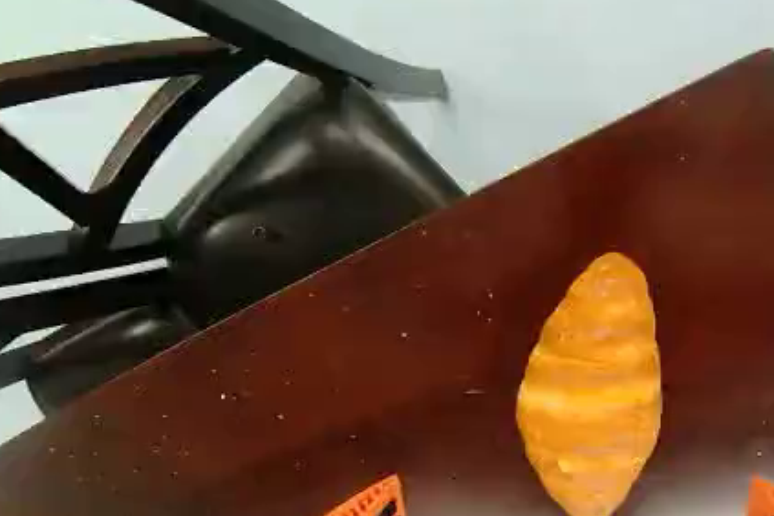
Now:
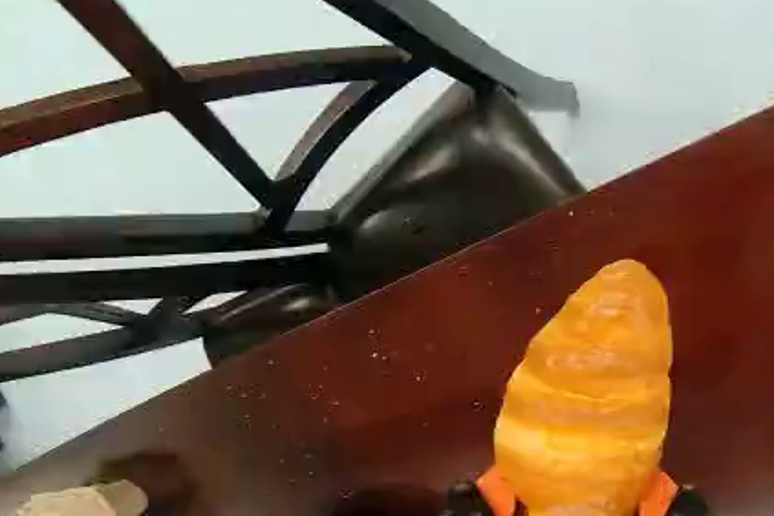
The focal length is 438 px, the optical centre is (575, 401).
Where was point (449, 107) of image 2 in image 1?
[296, 99]
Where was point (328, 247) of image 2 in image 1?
[168, 262]
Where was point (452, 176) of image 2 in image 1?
[308, 177]
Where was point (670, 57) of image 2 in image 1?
[537, 46]
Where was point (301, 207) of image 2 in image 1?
[127, 219]
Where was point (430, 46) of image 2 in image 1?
[259, 37]
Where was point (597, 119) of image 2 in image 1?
[470, 112]
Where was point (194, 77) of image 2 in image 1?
out of view
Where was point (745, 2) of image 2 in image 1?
out of view
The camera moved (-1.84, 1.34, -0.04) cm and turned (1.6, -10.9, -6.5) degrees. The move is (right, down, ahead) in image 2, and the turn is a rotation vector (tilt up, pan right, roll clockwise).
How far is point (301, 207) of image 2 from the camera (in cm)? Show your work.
Match in image 1: (127, 219)
Lens distortion: too large to triangulate
Depth ~ 59.7 cm
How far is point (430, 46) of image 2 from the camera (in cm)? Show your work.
Match in image 1: (259, 37)
Lens distortion: too large to triangulate
Depth ~ 38.6 cm
